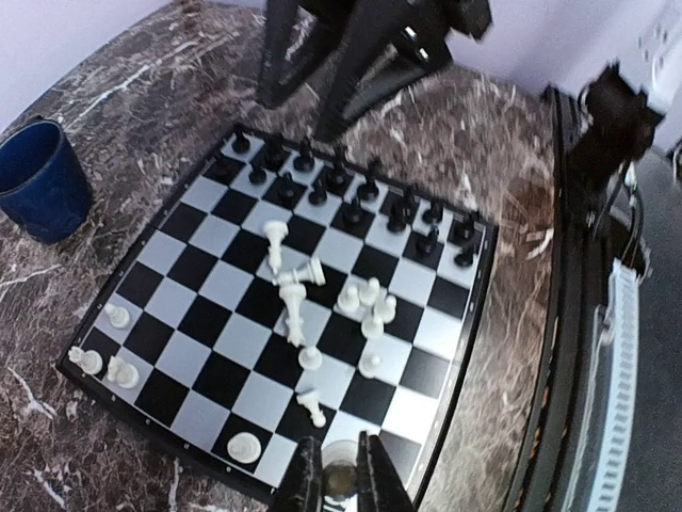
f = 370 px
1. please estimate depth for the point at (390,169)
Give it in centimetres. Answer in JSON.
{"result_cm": 35.6}
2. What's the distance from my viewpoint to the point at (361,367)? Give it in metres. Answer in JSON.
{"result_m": 0.238}
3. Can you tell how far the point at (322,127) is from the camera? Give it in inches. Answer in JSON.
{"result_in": 6.1}
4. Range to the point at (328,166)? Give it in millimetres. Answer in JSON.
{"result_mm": 327}
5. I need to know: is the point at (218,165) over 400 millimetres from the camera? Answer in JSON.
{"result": false}
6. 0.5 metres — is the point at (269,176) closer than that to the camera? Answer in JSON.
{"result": true}
